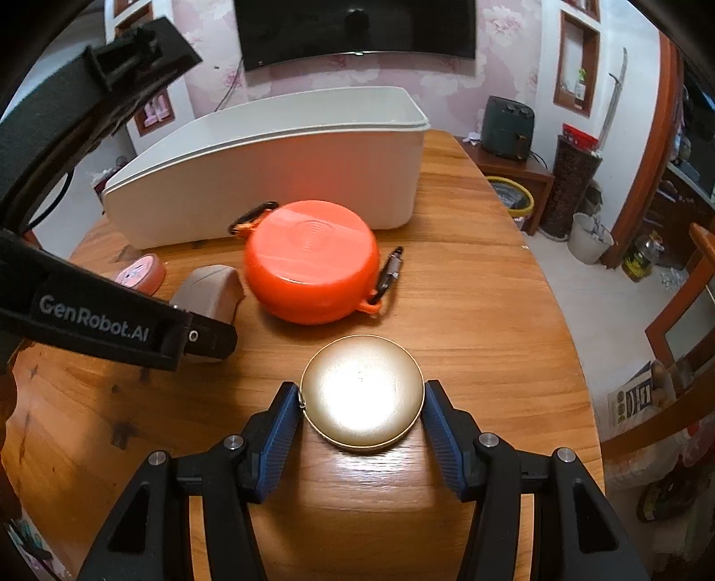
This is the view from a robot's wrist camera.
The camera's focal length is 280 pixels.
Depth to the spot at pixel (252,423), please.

about 85 millimetres

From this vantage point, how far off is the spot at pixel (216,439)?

about 115 millimetres

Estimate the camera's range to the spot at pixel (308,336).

about 149 millimetres

